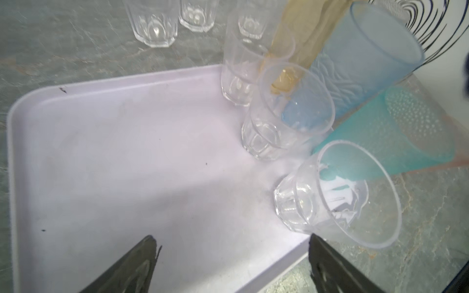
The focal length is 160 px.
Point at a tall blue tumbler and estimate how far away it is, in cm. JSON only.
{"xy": [372, 52], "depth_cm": 14.0}
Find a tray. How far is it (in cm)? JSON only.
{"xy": [129, 161], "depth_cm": 18.4}
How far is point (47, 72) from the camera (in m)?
0.201
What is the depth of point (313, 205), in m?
0.140
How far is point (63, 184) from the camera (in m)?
0.160
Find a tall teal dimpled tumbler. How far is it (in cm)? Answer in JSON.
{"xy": [396, 126], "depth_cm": 14.0}
